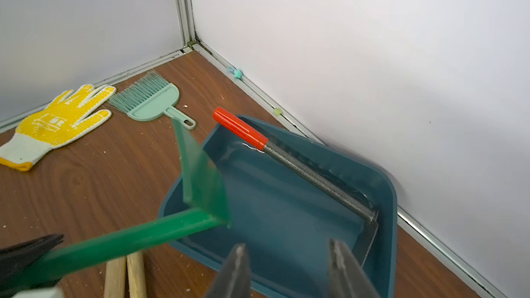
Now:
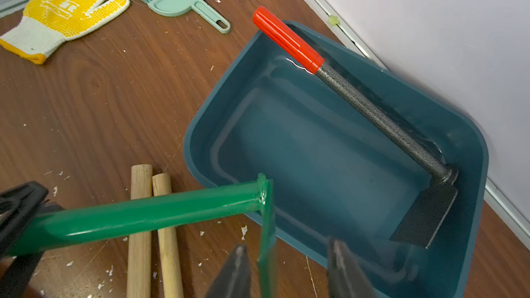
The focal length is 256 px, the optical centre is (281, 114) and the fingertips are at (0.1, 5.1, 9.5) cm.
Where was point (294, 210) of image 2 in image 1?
[255, 268]
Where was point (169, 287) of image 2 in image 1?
out of view
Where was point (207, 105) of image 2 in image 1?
[175, 186]
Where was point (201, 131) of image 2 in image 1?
[171, 210]
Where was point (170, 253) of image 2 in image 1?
out of view
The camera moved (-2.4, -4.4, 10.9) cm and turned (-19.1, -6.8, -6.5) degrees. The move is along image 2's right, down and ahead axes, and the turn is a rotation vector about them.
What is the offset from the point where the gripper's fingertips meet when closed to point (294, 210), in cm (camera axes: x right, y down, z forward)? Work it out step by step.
In image 1: (255, 268)
Lens distortion: small, but non-square pixels can throw off triangulation
Estimated depth: about 35.1 cm
Right of the camera: about 1.8 cm
Down from the camera: about 12.3 cm
Offset = (right, down, depth) - fingertips = (1.8, 12.3, 35.1) - (0.1, 5.1, 9.5) = (1.7, 7.2, 25.6) cm
Is that point where the fingertips would close? no
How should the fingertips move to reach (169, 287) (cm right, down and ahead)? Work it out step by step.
In image 1: out of view, so can't triangulate
Estimated depth: about 28.8 cm
Right of the camera: about -12.7 cm
Down from the camera: about 18.3 cm
Offset = (right, down, depth) - fingertips = (-12.7, 18.3, 28.8) - (0.1, 5.1, 9.5) = (-12.8, 13.2, 19.3) cm
Is that point where the fingertips would close? no
